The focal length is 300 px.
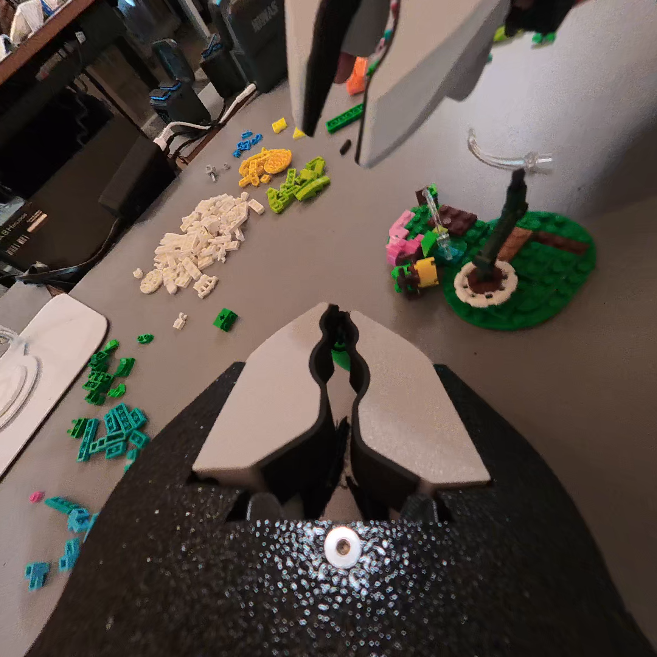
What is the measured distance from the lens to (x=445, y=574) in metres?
0.04

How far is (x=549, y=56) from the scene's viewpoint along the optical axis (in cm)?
23.5

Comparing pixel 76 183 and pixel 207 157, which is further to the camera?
pixel 76 183

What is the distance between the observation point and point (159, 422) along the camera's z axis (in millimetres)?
225

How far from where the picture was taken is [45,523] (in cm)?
22.5

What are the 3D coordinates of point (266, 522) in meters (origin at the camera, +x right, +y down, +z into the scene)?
(-0.011, 0.034, 0.052)

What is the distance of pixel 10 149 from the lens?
1.32 metres

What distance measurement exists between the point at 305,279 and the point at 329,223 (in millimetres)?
55

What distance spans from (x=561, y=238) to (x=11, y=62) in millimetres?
1716

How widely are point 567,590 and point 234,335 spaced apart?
0.730 feet

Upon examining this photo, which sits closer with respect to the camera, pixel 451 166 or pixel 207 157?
pixel 451 166

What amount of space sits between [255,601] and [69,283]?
550mm

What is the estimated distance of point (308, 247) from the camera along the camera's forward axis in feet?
0.81

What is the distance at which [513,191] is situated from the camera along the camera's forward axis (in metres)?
0.12

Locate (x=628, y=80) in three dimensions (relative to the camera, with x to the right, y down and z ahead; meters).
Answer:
(0.194, -0.160, 0.193)

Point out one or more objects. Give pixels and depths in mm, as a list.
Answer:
- round green brick model (546, 288): 148 mm
- loose green brick (225, 319): 237 mm
- grey table (298, 272): 239 mm
- dark upright stalk (503, 225): 132 mm

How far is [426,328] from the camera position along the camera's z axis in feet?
0.57

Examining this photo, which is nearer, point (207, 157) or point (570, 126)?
point (570, 126)
